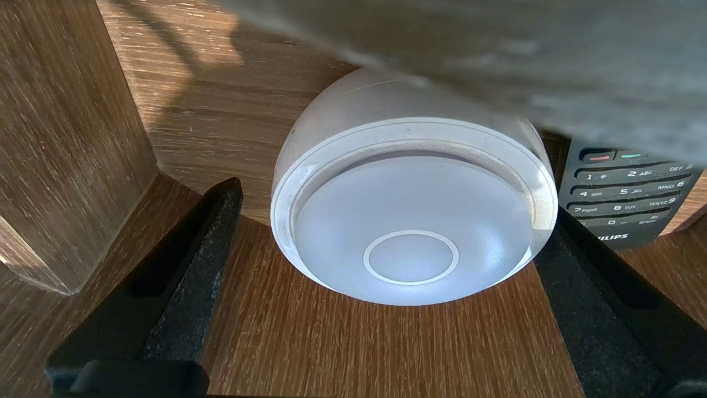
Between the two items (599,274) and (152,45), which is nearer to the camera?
(599,274)

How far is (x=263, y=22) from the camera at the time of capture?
0.384 feet

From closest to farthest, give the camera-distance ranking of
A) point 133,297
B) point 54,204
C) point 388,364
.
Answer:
point 133,297 < point 54,204 < point 388,364

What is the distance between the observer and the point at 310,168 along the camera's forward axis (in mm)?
88

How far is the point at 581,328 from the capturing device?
3.44 inches

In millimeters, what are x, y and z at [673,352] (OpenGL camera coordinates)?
(59, -28, -66)

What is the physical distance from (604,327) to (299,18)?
4.63 inches

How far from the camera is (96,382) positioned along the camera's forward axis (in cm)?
5.8

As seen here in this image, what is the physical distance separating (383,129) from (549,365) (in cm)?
14.4

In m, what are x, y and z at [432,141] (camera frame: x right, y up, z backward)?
(0.018, 0.014, -0.083)

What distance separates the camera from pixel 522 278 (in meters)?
0.191

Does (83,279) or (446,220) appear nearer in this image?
(446,220)

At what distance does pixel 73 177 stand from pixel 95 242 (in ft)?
0.085

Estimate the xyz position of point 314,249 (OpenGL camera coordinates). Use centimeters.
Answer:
(-1.2, -1.4, -10.2)

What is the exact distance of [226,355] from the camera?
144mm

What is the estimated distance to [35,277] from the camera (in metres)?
0.112

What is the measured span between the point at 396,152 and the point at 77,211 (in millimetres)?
108

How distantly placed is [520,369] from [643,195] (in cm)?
8.9

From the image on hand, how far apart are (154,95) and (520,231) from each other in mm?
138

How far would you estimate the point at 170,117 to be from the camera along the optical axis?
5.71 inches

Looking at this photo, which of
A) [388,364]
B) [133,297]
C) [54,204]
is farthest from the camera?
[388,364]

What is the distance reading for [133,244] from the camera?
0.143 m

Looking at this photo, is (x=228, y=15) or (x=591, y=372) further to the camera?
(x=228, y=15)
